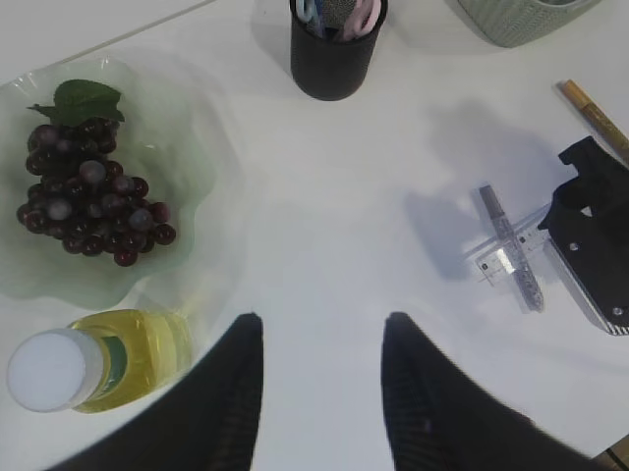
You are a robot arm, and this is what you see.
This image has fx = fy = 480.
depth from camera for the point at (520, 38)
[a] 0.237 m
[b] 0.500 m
b

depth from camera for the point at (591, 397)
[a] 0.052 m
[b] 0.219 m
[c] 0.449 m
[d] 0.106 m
c

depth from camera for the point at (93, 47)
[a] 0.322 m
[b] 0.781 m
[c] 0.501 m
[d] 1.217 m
c

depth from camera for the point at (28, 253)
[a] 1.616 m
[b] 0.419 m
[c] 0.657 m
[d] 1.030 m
b

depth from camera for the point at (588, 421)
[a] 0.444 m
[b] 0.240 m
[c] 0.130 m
a

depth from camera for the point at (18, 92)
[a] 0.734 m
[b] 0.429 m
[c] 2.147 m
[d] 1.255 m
b

